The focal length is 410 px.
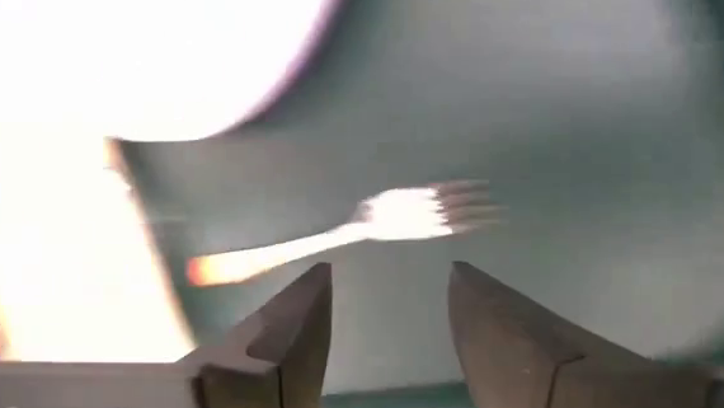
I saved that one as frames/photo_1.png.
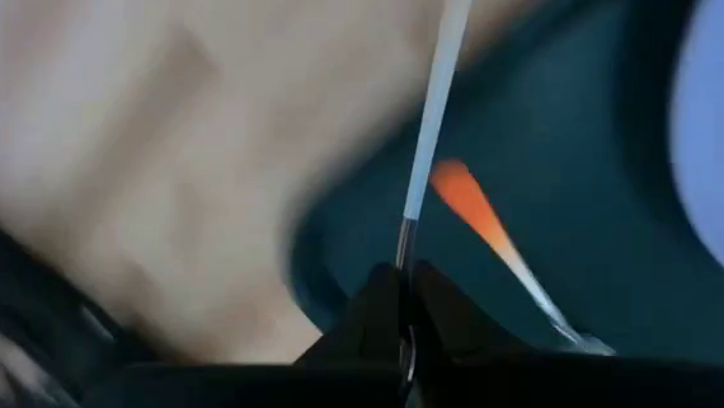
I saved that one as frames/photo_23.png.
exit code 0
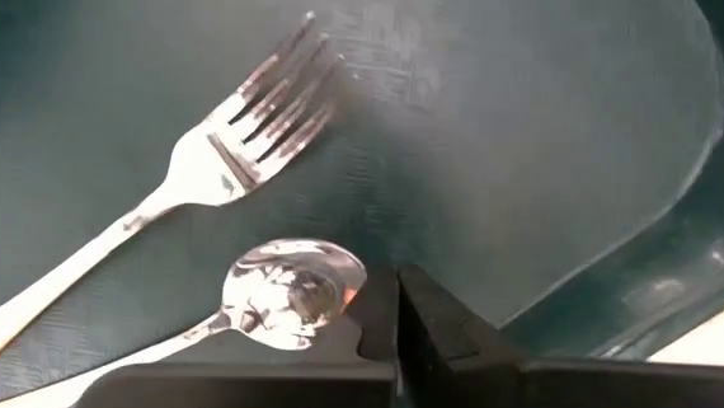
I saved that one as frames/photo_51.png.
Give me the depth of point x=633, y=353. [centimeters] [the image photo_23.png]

25.9 cm.

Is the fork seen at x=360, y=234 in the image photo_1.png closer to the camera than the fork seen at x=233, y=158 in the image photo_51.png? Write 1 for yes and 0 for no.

0

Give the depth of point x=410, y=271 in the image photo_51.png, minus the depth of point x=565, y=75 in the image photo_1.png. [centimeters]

-7.8 cm.

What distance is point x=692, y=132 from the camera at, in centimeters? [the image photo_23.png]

17.5 cm.

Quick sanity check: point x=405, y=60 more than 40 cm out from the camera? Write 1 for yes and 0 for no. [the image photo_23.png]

0

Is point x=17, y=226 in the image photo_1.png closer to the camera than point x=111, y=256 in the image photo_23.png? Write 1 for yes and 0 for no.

0

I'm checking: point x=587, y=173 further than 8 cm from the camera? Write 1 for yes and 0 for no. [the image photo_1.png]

1

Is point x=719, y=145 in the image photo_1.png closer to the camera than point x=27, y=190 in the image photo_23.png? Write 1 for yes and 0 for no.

1

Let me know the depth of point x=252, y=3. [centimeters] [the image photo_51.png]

12.7 cm.

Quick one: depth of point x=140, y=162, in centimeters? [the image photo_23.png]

25.1 cm.

